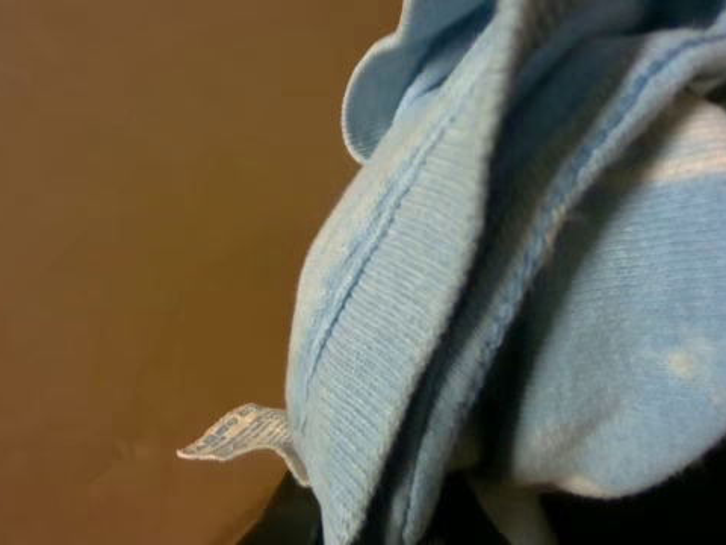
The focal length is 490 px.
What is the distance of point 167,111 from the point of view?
0.580 feet

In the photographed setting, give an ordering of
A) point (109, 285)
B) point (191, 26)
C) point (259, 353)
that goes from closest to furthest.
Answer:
point (191, 26), point (109, 285), point (259, 353)

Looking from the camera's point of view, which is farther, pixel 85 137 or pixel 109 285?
pixel 109 285

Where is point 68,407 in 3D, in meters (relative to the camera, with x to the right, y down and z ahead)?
(-0.159, 0.073, 0.267)

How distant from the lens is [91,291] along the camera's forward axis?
22.1cm

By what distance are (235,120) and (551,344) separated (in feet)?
0.504

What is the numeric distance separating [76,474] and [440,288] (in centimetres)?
33.5

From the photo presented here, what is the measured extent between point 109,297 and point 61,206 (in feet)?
0.169

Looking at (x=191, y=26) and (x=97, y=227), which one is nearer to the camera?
(x=191, y=26)

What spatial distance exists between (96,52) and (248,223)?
88mm

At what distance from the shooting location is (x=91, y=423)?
28.2 centimetres

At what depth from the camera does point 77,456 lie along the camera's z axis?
29.9 centimetres

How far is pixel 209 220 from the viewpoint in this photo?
0.704 ft

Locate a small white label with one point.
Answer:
[235,433]

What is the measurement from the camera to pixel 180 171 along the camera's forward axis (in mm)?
195

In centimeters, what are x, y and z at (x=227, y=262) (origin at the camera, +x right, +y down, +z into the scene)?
(-6.4, -0.5, 23.4)

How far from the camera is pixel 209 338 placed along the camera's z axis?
0.266m

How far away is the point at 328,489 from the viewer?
6.6 cm
